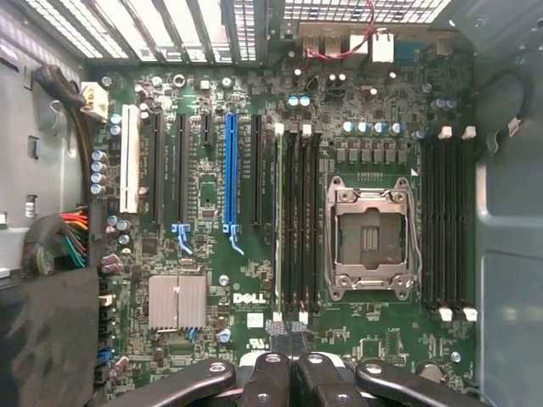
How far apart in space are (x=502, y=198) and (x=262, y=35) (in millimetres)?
218

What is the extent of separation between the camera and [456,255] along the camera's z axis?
28.1 cm

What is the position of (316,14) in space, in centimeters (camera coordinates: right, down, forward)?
(3.3, -14.0, 24.0)

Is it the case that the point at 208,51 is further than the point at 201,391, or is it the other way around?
the point at 208,51

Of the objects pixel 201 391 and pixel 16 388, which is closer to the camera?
pixel 201 391

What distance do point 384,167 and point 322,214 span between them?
0.066m

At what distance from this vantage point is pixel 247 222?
0.908 ft

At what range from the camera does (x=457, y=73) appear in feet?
0.939

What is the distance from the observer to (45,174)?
22.8cm

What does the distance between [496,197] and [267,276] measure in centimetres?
19.3

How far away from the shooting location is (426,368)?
0.274 meters

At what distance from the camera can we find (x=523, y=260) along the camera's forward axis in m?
0.231

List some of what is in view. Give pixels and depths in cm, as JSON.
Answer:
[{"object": "motherboard", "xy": [207, 190], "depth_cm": 27.7}]

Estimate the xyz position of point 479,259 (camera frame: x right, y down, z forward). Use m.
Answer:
(0.175, 0.044, 0.277)

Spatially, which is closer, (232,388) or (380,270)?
(232,388)

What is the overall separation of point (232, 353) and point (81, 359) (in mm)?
110

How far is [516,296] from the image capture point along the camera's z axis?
23.8 centimetres

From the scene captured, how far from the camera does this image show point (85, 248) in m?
0.252
